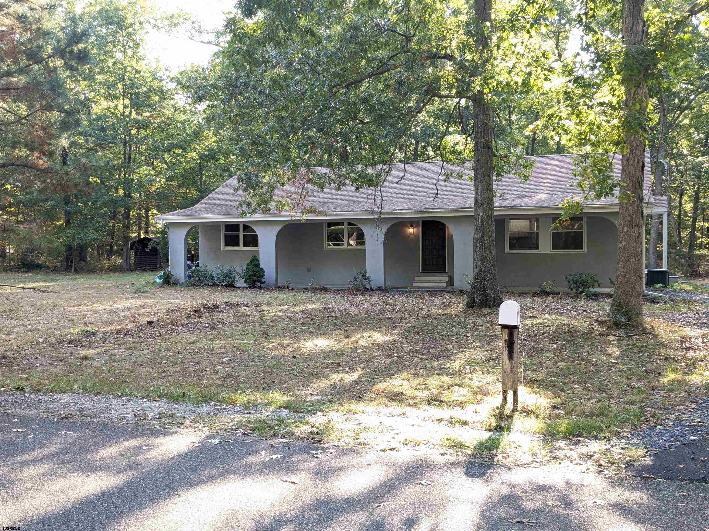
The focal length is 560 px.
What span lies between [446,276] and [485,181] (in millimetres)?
6239

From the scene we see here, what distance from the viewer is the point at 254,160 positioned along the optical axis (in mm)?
11500

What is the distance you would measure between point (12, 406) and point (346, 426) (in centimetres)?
352

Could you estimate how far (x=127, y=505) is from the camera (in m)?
3.42

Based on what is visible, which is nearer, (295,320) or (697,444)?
(697,444)

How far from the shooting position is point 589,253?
17.4m

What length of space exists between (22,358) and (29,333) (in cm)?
239

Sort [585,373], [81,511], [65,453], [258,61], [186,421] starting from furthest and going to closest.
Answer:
[258,61]
[585,373]
[186,421]
[65,453]
[81,511]

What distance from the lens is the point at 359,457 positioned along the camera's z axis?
426 centimetres

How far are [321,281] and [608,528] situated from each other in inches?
672

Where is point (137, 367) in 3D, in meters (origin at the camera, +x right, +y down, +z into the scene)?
(-3.03, 1.42, 7.85)

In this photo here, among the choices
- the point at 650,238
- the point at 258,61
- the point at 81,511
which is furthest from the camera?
the point at 650,238

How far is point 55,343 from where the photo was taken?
379 inches

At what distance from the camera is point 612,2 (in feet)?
36.0

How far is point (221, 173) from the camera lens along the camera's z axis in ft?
105

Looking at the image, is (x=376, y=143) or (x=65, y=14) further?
(x=376, y=143)

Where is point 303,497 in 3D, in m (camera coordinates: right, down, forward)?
(-0.32, 1.46, 3.53)

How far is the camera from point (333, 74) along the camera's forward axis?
1144cm

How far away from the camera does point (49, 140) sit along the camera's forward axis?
309 inches

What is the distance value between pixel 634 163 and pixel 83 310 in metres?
12.7

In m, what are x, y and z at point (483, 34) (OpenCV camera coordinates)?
(2.55, -4.55, 11.09)

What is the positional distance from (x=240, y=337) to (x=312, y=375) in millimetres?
3205

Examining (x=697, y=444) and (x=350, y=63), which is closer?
(x=697, y=444)
